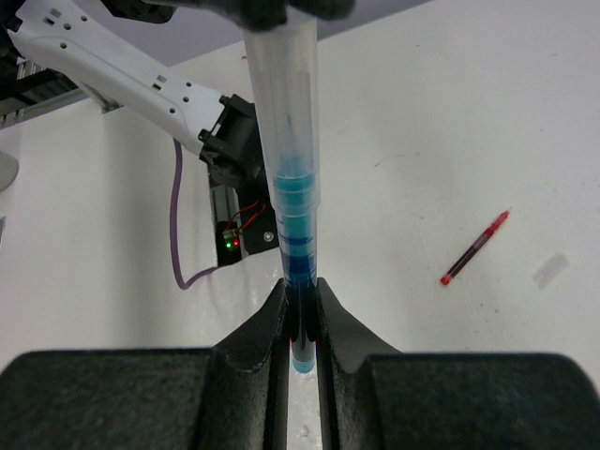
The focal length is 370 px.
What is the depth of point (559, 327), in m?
0.379
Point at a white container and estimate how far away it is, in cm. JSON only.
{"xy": [9, 166], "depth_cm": 64.5}
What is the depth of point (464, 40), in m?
0.540
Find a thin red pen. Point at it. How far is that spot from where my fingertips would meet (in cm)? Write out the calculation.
Where the fingertips would meet: at (303, 275), depth ≈ 14.9 cm
Thin red pen: at (492, 229), depth ≈ 42.6 cm
Ahead = object depth - fingertip depth = 42.6 - 14.9 = 27.7 cm
Right of the fingertips ≈ 21.7 cm
Down from the fingertips ≈ -2.0 cm
Total distance = sqrt(ahead^2 + right^2 + down^2) = sqrt(27.7^2 + 21.7^2 + (-2.0)^2) = 35.2 cm
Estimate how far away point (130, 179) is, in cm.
58.6
